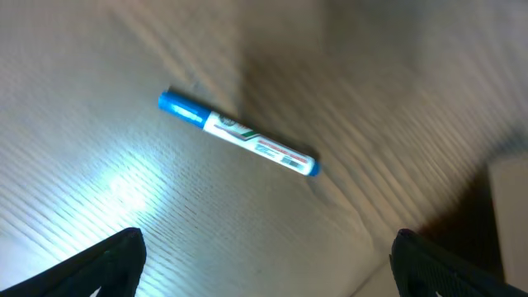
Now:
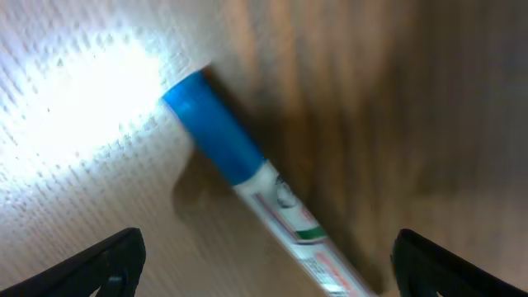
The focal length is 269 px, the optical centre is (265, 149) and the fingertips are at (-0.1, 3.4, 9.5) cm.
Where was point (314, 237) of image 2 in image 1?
[252, 134]
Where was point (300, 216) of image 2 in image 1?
[240, 127]
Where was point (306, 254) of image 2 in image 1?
[254, 144]
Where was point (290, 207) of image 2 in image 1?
[232, 125]
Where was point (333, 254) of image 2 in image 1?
[268, 140]
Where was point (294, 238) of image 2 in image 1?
[242, 138]
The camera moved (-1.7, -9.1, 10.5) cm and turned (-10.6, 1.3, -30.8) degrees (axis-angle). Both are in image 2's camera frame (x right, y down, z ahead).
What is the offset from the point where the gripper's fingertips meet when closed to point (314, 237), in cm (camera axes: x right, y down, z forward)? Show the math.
Same point in image 1: (252, 134)
Lens distortion: small
With the camera's turn undone = (252, 134) rotated by (10.6, -1.3, 30.8) degrees = (269, 79)
Shift in y = 79 − 237 = -158 px
Pixels from centre = 79 − 149 = -70 px
Depth = (focal length × move down − pixels from centre × move ahead) / shift = (269 × (-9.1) − (-70) × 10.5) / (-158) = (-2447.9 − (-735)) / (-158) = -1712.9 / (-158) = 10.8 cm
Right of the camera = (x − centre x) × depth / focal length = (314 − 265) × 10.8 / 269 = 2.0 cm
Down from the camera = (y − centre y) × depth / focal length = (237 − 149) × 10.8 / 269 = 3.5 cm
Offset = (right, down, depth) − fingertips = (2.0, 3.5, 10.8) − (-0.1, 3.4, 9.5) = (2.1, 0.1, 1.3) cm
Between the fingers? maybe
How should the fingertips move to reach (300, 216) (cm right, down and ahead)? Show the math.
Same point in image 1: (240, 127)
Lens distortion: small
With the camera's turn undone = (240, 127) rotated by (10.6, -1.3, 30.8) degrees = (262, 66)
Shift in y = 66 − 216 = -150 px
Pixels from centre = 66 − 149 = -83 px
Depth = (focal length × move down − pixels from centre × move ahead) / shift = (269 × (-9.1) − (-83) × 10.5) / (-150) = (-2447.9 − (-871.5)) / (-150) = -1576.4 / (-150) = 10.5 cm
Right of the camera = (x − centre x) × depth / focal length = (300 − 265) × 10.5 / 269 = 1.4 cm
Down from the camera = (y − centre y) × depth / focal length = (216 − 149) × 10.5 / 269 = 2.6 cm
Offset = (right, down, depth) − fingertips = (1.4, 2.6, 10.5) − (-0.1, 3.4, 9.5) = (1.5, -0.8, 1.0) cm
Between the fingers? maybe
